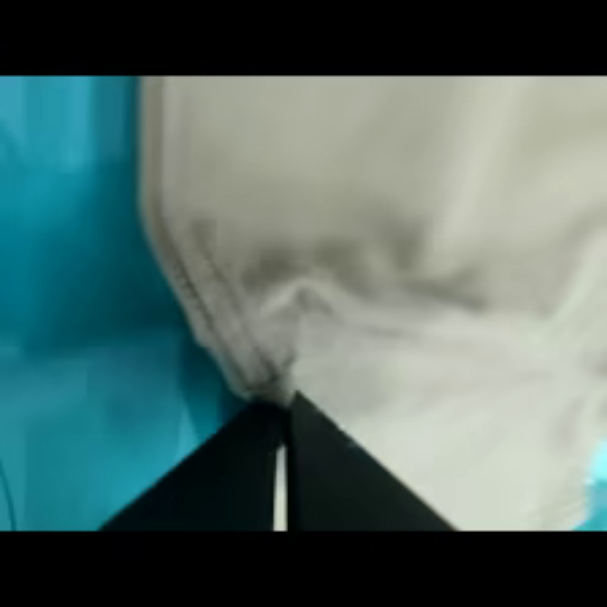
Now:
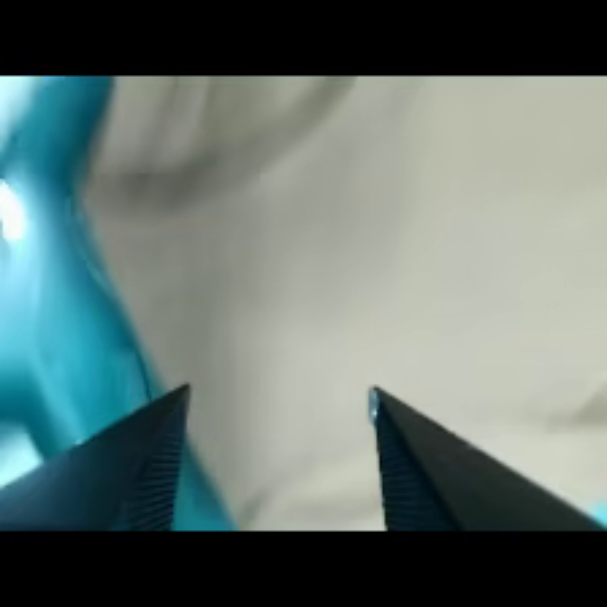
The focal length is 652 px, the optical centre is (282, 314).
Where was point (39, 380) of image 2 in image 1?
out of view
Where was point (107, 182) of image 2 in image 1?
out of view
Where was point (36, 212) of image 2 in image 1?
out of view
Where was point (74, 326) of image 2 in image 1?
out of view
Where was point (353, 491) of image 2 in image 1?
out of view
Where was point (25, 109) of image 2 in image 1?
out of view
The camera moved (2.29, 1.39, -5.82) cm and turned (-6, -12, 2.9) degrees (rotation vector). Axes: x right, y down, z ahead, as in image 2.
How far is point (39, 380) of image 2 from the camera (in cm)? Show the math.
Match in image 1: out of view, so can't triangulate
Depth by eye ≈ 26.3 cm
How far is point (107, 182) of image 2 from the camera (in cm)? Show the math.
Match in image 1: out of view, so can't triangulate
Depth by eye ≈ 23.9 cm
